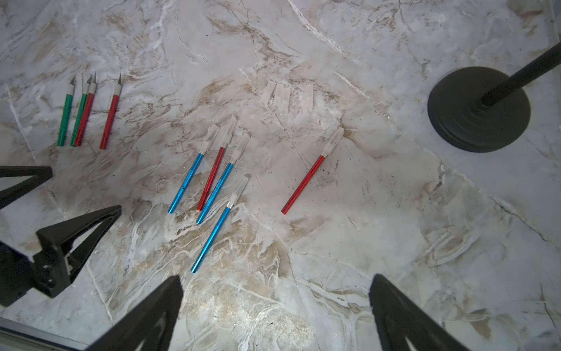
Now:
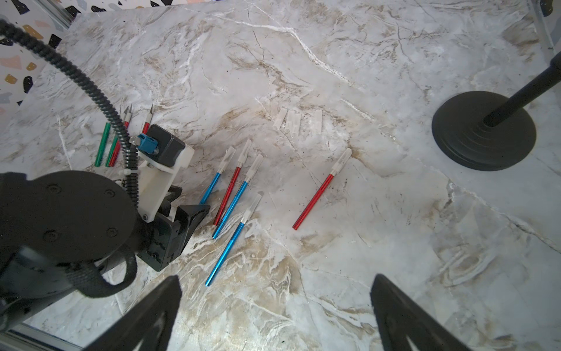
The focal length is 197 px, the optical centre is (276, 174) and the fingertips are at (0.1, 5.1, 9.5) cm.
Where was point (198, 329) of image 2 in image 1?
[185, 315]
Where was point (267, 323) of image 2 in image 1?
[255, 306]
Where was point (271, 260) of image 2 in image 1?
[259, 245]
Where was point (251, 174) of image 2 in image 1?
[237, 155]
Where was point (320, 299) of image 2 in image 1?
[309, 282]
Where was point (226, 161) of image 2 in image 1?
[209, 141]
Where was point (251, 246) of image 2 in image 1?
[238, 231]
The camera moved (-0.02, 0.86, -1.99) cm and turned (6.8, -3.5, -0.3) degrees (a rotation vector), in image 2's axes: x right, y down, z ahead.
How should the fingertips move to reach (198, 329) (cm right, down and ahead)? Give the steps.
Same point in image 1: (185, 315)
Lens distortion: small
Without the rotation = (185, 315) rotated by (-6.8, 3.5, 0.3) degrees = (190, 349)
Shift in y = 349 - 329 = 20 px
Pixels from centre = 349 - 174 = 175 px
Depth = (focal length * move down - pixels from centre * move ahead) / shift = (197 * 0.86 - 175 * (-1.99)) / 20 = (169.42 - (-348.25)) / 20 = 517.67 / 20 = 25.9 cm
Right of the camera: about -10.3 cm
Down from the camera: about 19.1 cm
From the fingertips = (right, down, depth) - fingertips = (-10.3, 19.1, 25.9) - (0.1, 5.1, 9.5) = (-10.4, 14.0, 16.4) cm
Would the fingertips close on that exact spot? no
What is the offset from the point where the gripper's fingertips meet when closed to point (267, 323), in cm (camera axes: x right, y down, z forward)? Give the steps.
Same point in image 1: (255, 306)
Lens distortion: small
Without the rotation = (255, 306) rotated by (-6.8, 3.5, 0.3) degrees = (265, 342)
Shift in y = 342 - 323 = 19 px
Pixels from centre = 342 - 174 = 168 px
Depth = (focal length * move down - pixels from centre * move ahead) / shift = (197 * 0.86 - 168 * (-1.99)) / 19 = (169.42 - (-334.32)) / 19 = 503.74 / 19 = 26.5 cm
Right of the camera: about -1.2 cm
Down from the camera: about 18.7 cm
From the fingertips = (right, down, depth) - fingertips = (-1.2, 18.7, 26.5) - (0.1, 5.1, 9.5) = (-1.3, 13.6, 17.0) cm
Would the fingertips close on that exact spot? no
